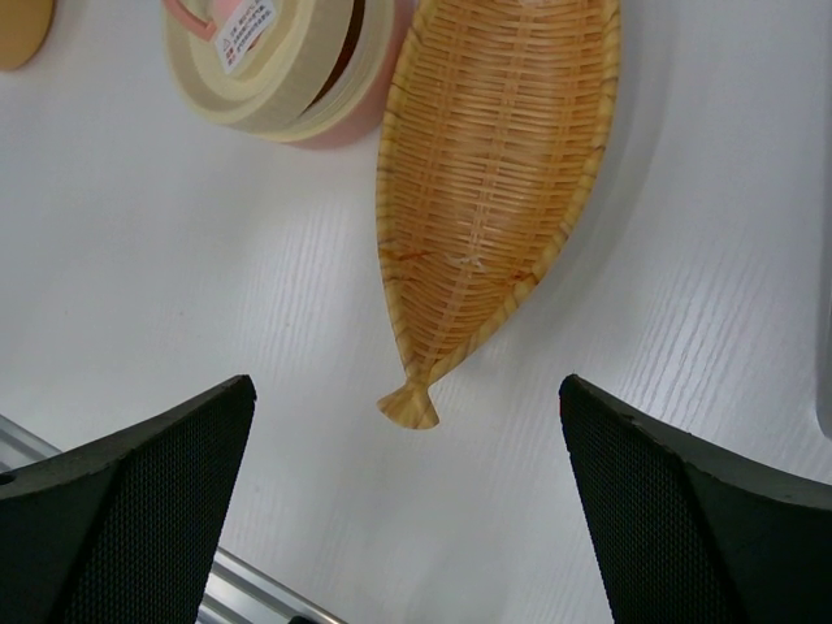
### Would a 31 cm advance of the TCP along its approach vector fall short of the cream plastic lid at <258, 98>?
no

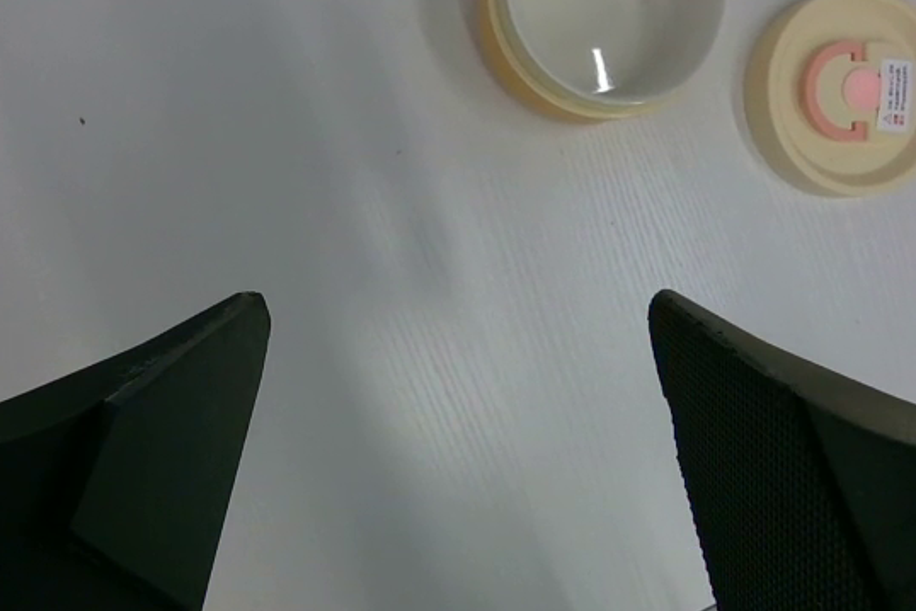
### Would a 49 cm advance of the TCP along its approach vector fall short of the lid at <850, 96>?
no

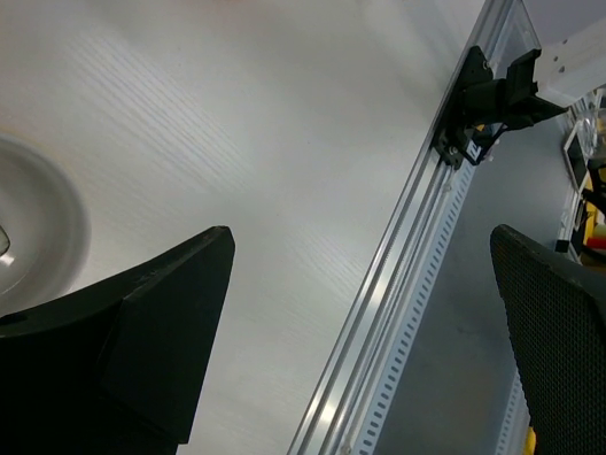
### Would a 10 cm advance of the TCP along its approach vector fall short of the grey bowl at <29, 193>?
no

